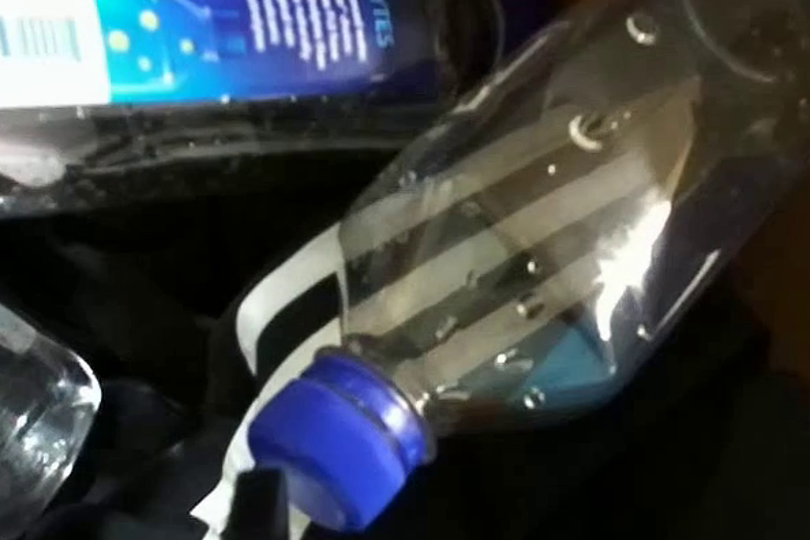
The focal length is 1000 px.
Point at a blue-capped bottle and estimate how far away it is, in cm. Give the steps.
Position in the image: (551, 224)
Endpoints: (457, 106), (664, 336)
Span in the image = sqrt((664 - 457)^2 + (336 - 106)^2) = 309 px
Actual span: about 6.3 cm
Depth = focal length * actual span / span in the image = 1000 * 6.3 / 309 = 20.4 cm
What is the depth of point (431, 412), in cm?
19.1
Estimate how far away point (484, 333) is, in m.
0.19
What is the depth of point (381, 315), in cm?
19.5
